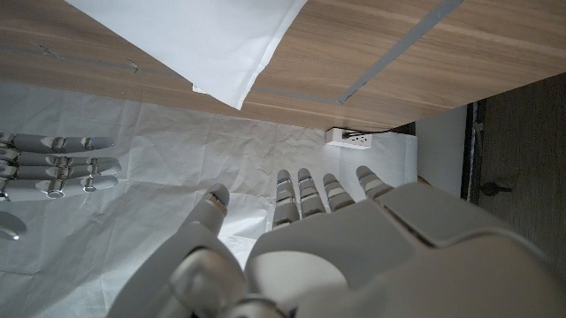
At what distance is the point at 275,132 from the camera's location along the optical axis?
2.267 ft

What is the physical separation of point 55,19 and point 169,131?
1.234 feet

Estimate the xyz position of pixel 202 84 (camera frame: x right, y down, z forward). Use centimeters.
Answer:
(-15.9, -15.4, 41.3)

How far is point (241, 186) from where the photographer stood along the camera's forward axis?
0.620 m

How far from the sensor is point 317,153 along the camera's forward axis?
69.7cm

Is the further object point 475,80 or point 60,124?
point 60,124

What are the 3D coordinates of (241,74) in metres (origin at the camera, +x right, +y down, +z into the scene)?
(-0.068, -0.153, 0.365)

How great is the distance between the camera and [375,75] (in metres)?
0.320

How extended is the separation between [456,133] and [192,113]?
1.538 metres

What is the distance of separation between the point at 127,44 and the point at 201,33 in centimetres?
16.2

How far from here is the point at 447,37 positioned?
22.4 centimetres

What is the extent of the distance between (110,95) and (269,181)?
57.3 centimetres

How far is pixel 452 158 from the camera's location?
122.3cm

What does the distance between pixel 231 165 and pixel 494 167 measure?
5.581ft

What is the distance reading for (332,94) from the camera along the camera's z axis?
41.3 centimetres

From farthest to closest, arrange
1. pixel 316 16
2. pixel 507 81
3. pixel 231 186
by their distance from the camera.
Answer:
1. pixel 231 186
2. pixel 507 81
3. pixel 316 16

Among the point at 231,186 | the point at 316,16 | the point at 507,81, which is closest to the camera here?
the point at 316,16

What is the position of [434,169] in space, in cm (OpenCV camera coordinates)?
(95.1, 2.8, 119.8)

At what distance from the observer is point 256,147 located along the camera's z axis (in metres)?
0.664

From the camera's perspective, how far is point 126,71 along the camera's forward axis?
433 millimetres

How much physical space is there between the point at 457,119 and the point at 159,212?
5.571 ft

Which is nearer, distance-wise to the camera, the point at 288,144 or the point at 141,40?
the point at 141,40
